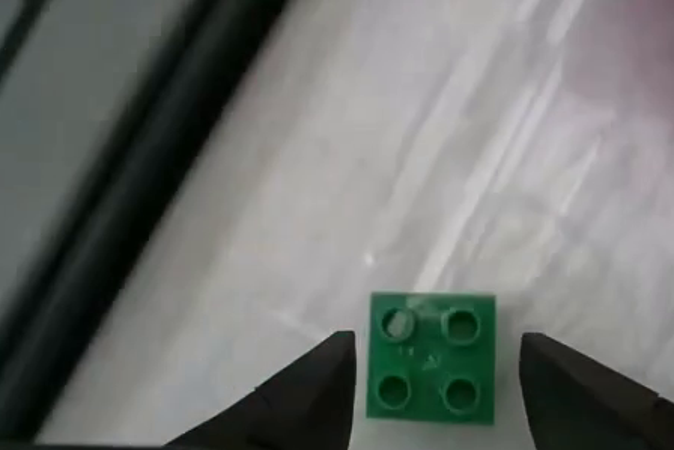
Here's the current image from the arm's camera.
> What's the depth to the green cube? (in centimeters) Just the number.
11.9
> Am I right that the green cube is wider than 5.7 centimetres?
No
